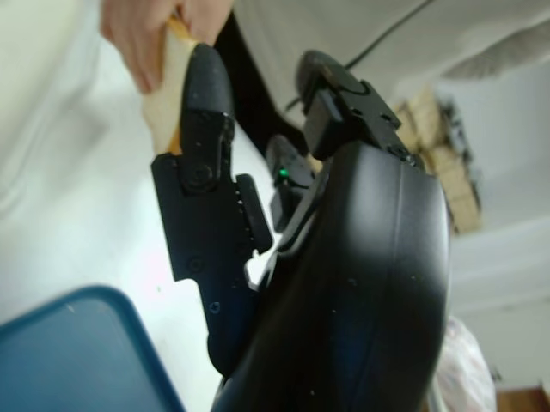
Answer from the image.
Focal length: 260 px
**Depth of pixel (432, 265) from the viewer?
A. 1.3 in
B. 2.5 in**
B. 2.5 in

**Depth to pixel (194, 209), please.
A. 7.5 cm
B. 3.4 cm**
A. 7.5 cm

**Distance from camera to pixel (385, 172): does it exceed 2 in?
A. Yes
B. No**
A. Yes

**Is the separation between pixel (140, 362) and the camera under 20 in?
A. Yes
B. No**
A. Yes

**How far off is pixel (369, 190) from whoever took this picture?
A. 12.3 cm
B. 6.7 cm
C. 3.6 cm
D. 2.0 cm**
B. 6.7 cm

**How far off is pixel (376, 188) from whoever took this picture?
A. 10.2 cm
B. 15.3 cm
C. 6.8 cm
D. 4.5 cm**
C. 6.8 cm

